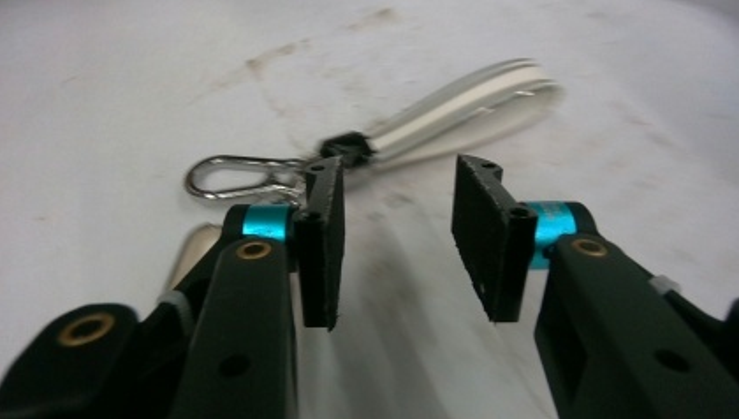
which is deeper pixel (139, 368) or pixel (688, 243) pixel (688, 243)
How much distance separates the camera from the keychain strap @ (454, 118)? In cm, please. around 14.5 cm
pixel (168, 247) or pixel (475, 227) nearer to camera pixel (475, 227)
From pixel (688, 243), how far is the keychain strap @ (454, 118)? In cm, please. around 8.6 cm
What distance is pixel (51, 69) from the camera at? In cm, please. around 18.0 cm
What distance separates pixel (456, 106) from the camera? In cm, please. around 14.5 cm
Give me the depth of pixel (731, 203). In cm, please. around 12.6 cm
